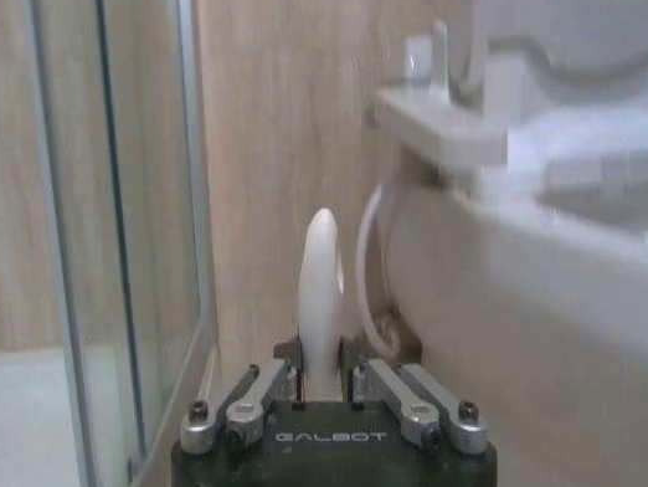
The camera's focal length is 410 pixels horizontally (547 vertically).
Question: Does the camera see point [632, 73] at a greater distance than point [113, 215]?
A: No
B: Yes
Answer: B

Question: Does the camera see point [610, 165] at a greater distance than point [373, 114]?
A: No
B: Yes
Answer: A

Question: Does the camera see point [517, 29] at a greater distance than point [216, 270]?
A: Yes
B: No
Answer: B

Question: Camera-to-point [391, 277] range?
A: 48 inches
B: 81 inches
C: 28 inches
D: 138 inches
Answer: C

Question: Calculate the distance from point [113, 215] to point [373, 114].
A: 42 inches
B: 79 inches
C: 22 inches
D: 12 inches
Answer: C

Question: Measure point [216, 270] to point [632, 73], straight line.
A: 27 inches
B: 52 inches
C: 100 inches
Answer: A

